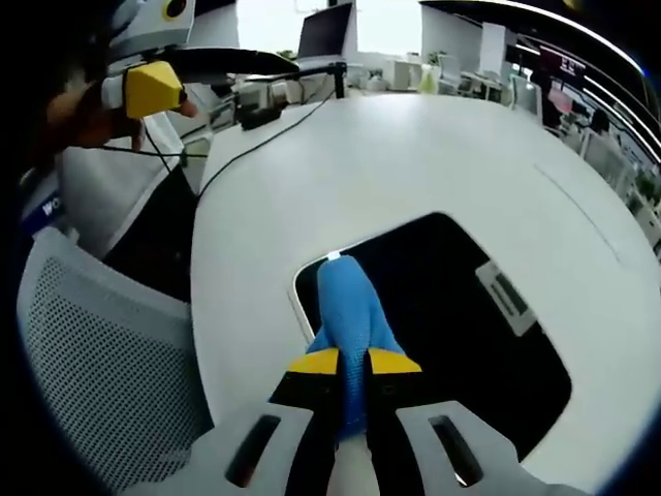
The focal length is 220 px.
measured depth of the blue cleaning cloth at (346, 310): 117 mm
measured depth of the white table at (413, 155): 276 mm
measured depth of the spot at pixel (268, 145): 332 mm
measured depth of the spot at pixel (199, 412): 111 mm
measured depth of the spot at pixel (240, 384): 118 mm
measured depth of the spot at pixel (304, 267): 168 mm
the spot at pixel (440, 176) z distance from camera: 243 mm
